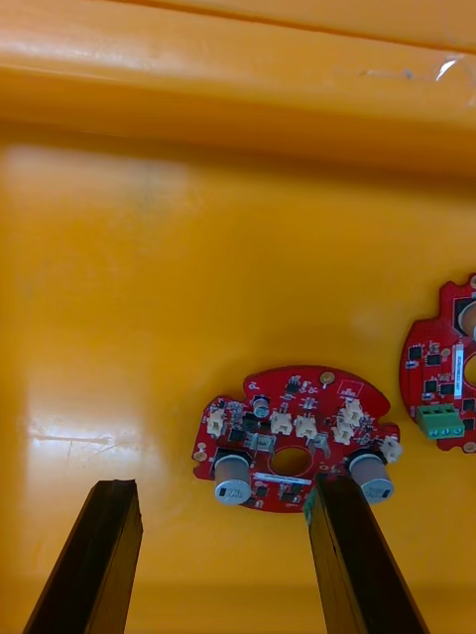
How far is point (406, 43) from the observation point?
0.082m

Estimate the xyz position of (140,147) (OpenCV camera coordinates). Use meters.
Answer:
(-0.033, -0.059, 0.143)

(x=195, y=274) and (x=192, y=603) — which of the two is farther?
(x=192, y=603)

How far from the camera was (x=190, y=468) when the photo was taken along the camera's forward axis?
19.0cm

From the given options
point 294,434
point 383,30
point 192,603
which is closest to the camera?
point 383,30

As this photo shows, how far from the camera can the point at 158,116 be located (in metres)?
0.105

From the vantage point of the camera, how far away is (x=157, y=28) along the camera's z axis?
78mm

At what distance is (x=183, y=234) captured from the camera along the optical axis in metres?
0.155

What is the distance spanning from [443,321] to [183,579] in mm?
192

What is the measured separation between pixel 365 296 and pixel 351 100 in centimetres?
9.8

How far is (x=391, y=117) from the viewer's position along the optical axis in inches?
3.41

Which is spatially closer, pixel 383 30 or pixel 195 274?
pixel 383 30

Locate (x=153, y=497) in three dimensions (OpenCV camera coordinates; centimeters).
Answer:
(-3.8, 9.6, 19.5)

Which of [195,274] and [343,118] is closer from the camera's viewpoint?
[343,118]

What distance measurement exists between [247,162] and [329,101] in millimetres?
66

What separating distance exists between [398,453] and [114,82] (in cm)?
17.6

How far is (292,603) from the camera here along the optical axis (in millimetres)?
224

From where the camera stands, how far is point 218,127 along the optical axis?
0.359 ft

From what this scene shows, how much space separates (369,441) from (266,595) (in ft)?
0.398

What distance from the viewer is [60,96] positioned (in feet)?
0.309

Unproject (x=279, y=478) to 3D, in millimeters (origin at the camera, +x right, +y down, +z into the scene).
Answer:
(24, 82, 186)

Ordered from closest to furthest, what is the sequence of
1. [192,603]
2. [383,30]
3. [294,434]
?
[383,30]
[294,434]
[192,603]

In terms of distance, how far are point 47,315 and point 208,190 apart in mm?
84
